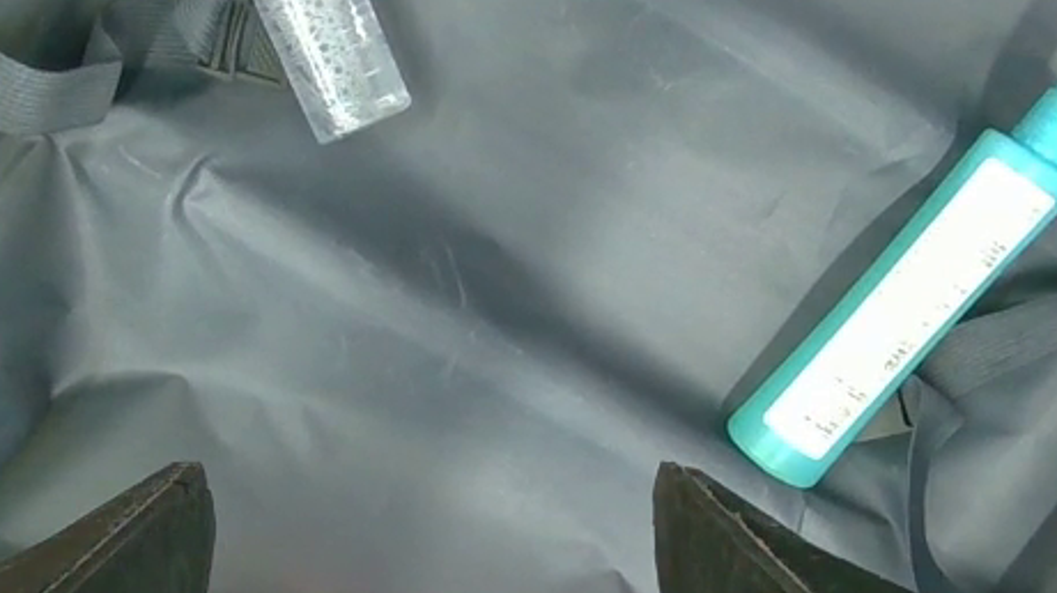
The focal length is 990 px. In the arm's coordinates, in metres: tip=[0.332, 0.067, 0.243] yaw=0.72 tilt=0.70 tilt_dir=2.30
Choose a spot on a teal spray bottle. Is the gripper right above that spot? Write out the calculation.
Teal spray bottle: at (915, 290)
Where the gripper would land: (430, 314)
Offset right in the image ≈ 0.158 m
Offset up in the image ≈ 0.009 m
Image right, in the arm's axes = (cos(yaw), sin(yaw)) = (cos(0.72), sin(0.72)) = (0.752, 0.659)
Image up, in the arm's axes = (-sin(yaw), cos(yaw)) = (-0.659, 0.752)
Move = offset right * image right + offset up * image up = 0.158 * (0.752, 0.659) + 0.009 * (-0.659, 0.752) = (0.113, 0.111) m
Target = tip + move = (0.332, 0.067) + (0.113, 0.111) = (0.445, 0.178) m
Distance to move = sqrt(0.113^2 + 0.111^2) = 0.158 m
Lined up (within 0.02 m)? 0.158 >= 0.02, so no
